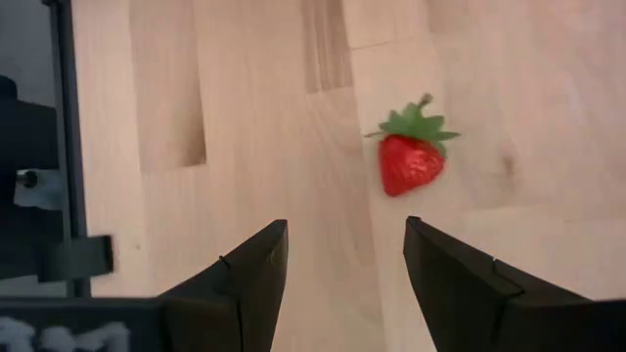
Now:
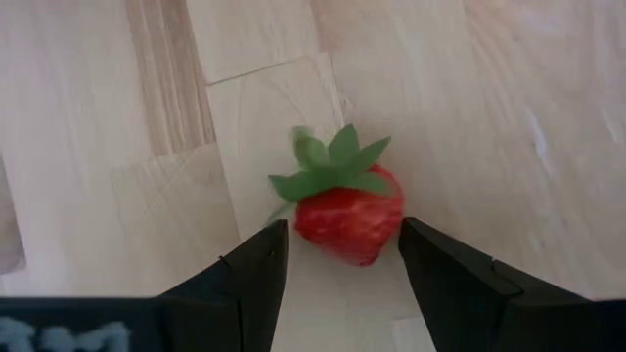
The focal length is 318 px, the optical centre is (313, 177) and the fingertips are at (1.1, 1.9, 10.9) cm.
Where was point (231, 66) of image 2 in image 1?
[368, 38]
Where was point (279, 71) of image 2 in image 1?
[400, 44]
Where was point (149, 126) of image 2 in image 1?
[307, 73]
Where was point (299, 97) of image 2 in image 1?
[413, 61]
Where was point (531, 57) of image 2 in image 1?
[573, 43]
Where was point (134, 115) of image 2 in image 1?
[297, 65]
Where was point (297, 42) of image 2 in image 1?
[414, 26]
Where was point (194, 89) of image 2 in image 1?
[341, 51]
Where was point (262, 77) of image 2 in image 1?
[388, 47]
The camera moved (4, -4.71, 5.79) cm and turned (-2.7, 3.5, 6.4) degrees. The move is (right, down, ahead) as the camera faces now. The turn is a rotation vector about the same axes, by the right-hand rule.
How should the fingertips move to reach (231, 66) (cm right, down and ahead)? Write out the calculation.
Same point in image 1: (368, 38)
Lens distortion: small
With the camera's turn undone = (368, 38) rotated by (2.7, -3.5, -6.4) degrees = (332, 17)
Shift in x = 332 - 231 = 101 px
Pixels from centre = 332 - 313 = 19 px
Depth = (focal length · move right - pixels from centre · move ahead) / shift = (318 · 4 - 19 · 5.79) / 101 = (1272 - 110.01) / 101 = 1161.99 / 101 = 11.5 cm
Right of the camera = (x - centre x) · depth / focal length = (231 - 313) · 11.5 / 318 = -3.0 cm
Down from the camera = (y - centre y) · depth / focal length = (66 - 177) · 11.5 / 318 = -4.0 cm
From the fingertips = (right, down, depth) - fingertips = (-3.0, -4.0, 11.5) - (1.1, 1.9, 10.9) = (-4.1, -5.9, 0.6) cm
Between the fingers? no
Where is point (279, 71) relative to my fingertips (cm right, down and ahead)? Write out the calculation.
Same point in image 1: (400, 44)
Lens distortion: small
With the camera's turn undone = (400, 44) rotated by (2.7, -3.5, -6.4) degrees = (365, 20)
Shift in x = 365 - 279 = 86 px
Pixels from centre = 365 - 313 = 52 px
Depth = (focal length · move right - pixels from centre · move ahead) / shift = (318 · 4 - 52 · 5.79) / 86 = (1272 - 301.08) / 86 = 970.92 / 86 = 11.3 cm
Right of the camera = (x - centre x) · depth / focal length = (279 - 313) · 11.3 / 318 = -1.2 cm
Down from the camera = (y - centre y) · depth / focal length = (71 - 177) · 11.3 / 318 = -3.8 cm
From the fingertips = (right, down, depth) - fingertips = (-1.2, -3.8, 11.3) - (1.1, 1.9, 10.9) = (-2.3, -5.7, 0.4) cm
Between the fingers? no
